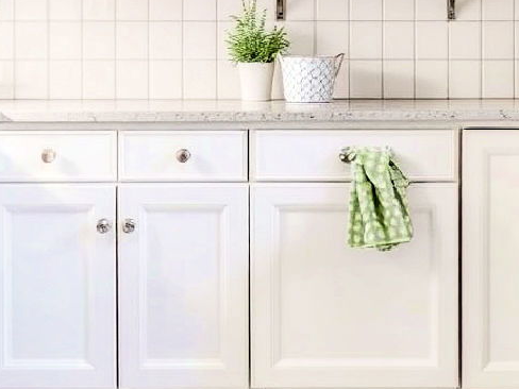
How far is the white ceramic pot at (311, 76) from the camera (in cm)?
304.7
